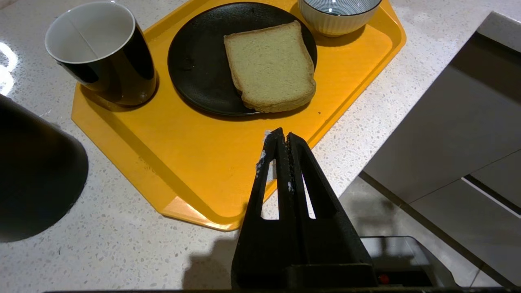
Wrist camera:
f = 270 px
Quick check: is the pale square bread slice too wide for fingers that open to 5 cm? Reply YES or NO.

YES

Pretend the robot grabs the round black plate @ (198, 60) and brings it to the small striped bowl @ (337, 16). Does the gripper carry it left or right in the frame?

right

The glossy black mug doesn't move. Which way, right or left, does the yellow plastic tray @ (185, 153) need to travel in the image to reach it?

left

Is the glossy black mug down or up from the yellow plastic tray @ (185, 153), going by the image?

up

Direction check: does moving the yellow plastic tray @ (185, 153) to the pale square bread slice mean going left or right in the image?

right

What vertical direction in the picture is the small striped bowl @ (337, 16) from the pale square bread slice, up or down?

up

To bring the yellow plastic tray @ (185, 153) over to the round black plate @ (198, 60), does the robot need to move it down or up in the image?

up

